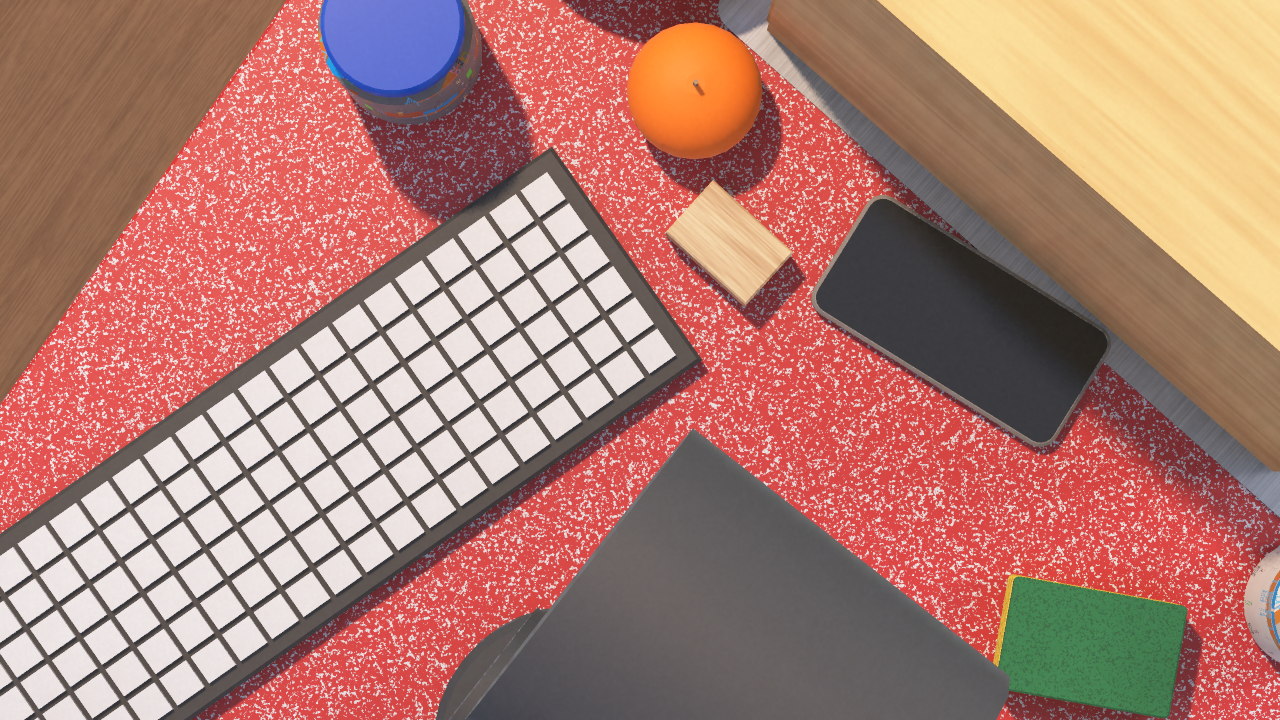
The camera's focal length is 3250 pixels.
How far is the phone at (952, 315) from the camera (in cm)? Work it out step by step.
True size ≈ 14.1 cm
Opposite edges: (840, 246), (1081, 395)
Size in the image = √((1081 - 840)² + (395 - 246)²) = 283 px
Distance = focal length · true size / size in the image = 3250 · 14.1 / 283 = 161.9 cm
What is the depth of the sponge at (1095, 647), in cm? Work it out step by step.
True size ≈ 8.9 cm
Opposite edges: (999, 630), (1178, 662)
Size in the image = √((1178 - 999)² + (662 - 630)²) = 182 px
Distance = focal length · true size / size in the image = 3250 · 8.9 / 182 = 158.9 cm
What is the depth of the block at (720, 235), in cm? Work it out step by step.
True size ≈ 5.3 cm
Opposite edges: (689, 207), (768, 279)
Size in the image = √((768 - 689)² + (279 - 207)²) = 107 px
Distance = focal length · true size / size in the image = 3250 · 5.3 / 107 = 161.0 cm
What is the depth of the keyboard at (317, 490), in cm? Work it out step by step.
True size ≈ 13.0 cm
Opposite edges: (233, 371), (383, 584)
Size in the image = √((383 - 233)² + (584 - 371)²) = 261 px
Distance = focal length · true size / size in the image = 3250 · 13.0 / 261 = 161.9 cm
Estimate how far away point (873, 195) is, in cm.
162.7
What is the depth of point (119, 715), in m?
1.604
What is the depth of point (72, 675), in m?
1.604
